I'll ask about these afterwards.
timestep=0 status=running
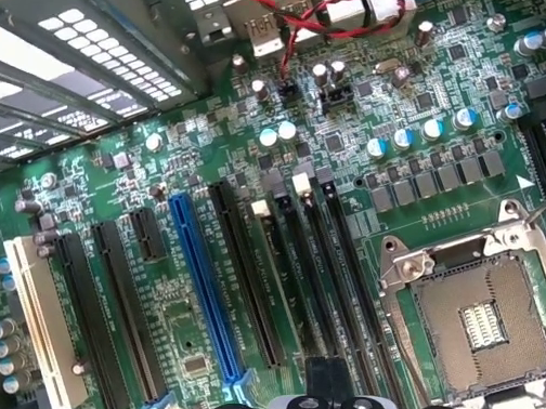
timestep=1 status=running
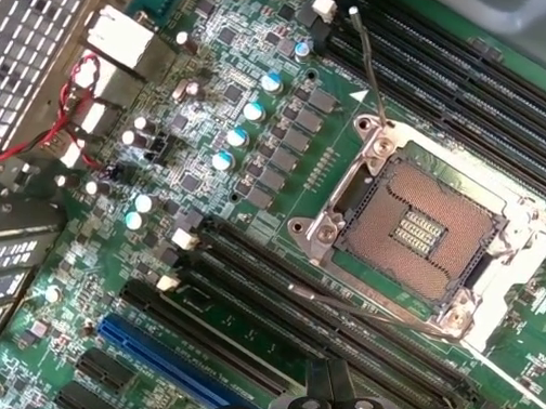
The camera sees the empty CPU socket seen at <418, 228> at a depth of 19.3 cm.
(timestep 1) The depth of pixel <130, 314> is 21.0 cm.
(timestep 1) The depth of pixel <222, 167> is 19.4 cm.
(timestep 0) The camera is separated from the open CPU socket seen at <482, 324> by 18.9 cm.
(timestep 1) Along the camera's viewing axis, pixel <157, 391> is 21.0 cm out.
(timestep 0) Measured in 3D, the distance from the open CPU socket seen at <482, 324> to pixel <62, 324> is 20.2 cm.
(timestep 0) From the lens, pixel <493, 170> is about 18.4 cm away.
